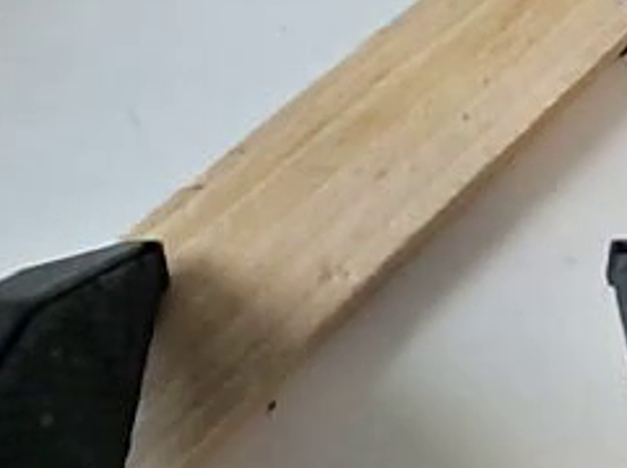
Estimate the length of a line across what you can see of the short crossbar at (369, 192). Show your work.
Actual size ~ 2.7 cm
Opposite edges: (285, 106), (418, 241)
Size in pixels = sqrt((418 - 285)**2 + (241 - 106)**2) = 190 px
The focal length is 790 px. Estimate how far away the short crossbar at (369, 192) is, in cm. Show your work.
Depth = focal length * actual size / size in pixels = 790 * 2.7 / 190 = 11.2 cm
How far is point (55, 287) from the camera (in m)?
0.076
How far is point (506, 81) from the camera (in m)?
0.115
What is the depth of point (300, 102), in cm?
11.0
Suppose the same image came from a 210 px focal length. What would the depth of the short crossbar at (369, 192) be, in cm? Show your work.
Depth = focal length * actual size / size in pixels = 210 * 2.7 / 190 = 3.0 cm
